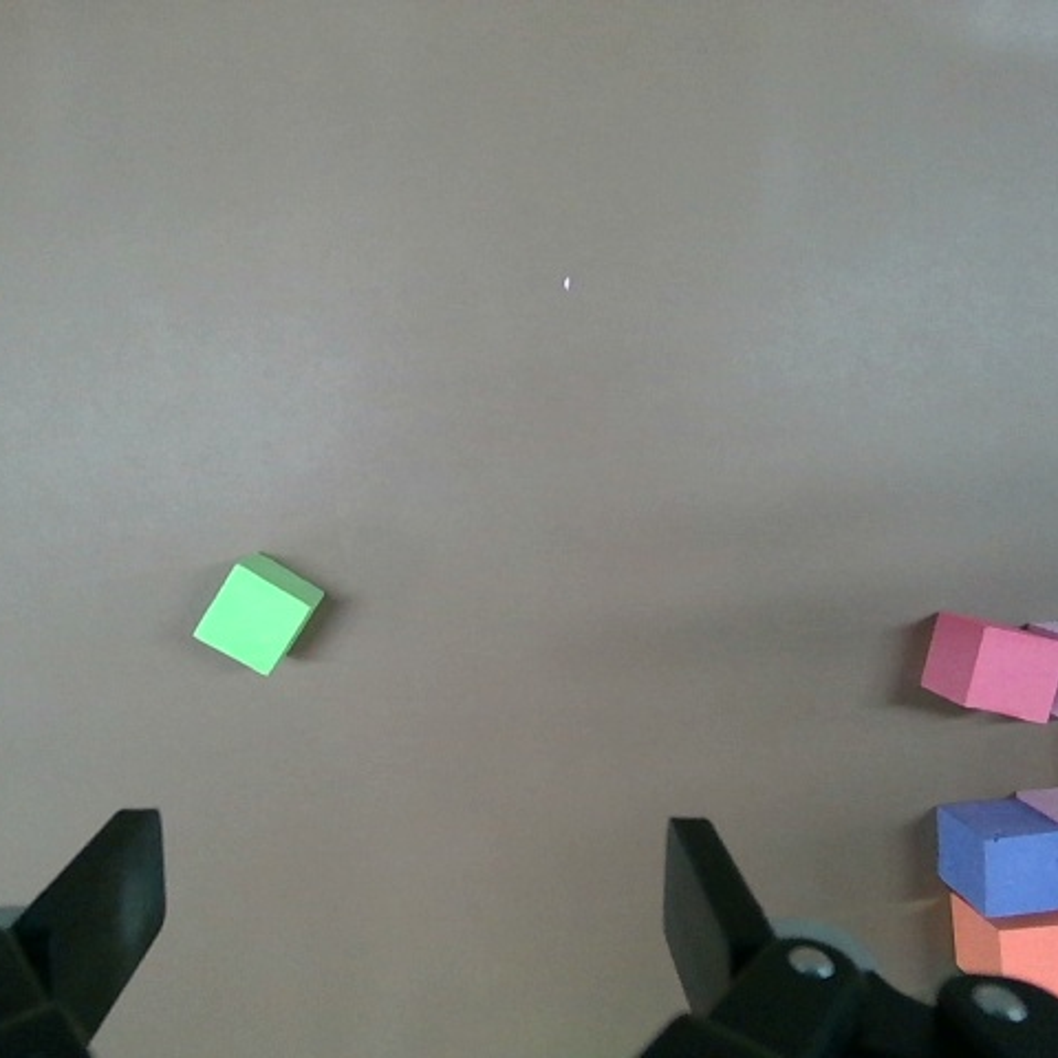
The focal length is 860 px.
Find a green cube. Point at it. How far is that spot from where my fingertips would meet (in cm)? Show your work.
Where the fingertips would meet: at (416, 861), depth ~ 16.4 cm
Green cube: at (258, 616), depth ~ 58.9 cm
Ahead = object depth - fingertip depth = 58.9 - 16.4 = 42.5 cm
Right of the fingertips ~ -13.5 cm
Down from the fingertips ~ -0.9 cm
Distance = sqrt(ahead**2 + right**2 + down**2) = sqrt(42.5**2 + (-13.5)**2 + (-0.9)**2) = 44.6 cm
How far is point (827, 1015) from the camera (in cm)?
9.5
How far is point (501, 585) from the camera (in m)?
0.645
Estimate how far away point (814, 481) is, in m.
0.636
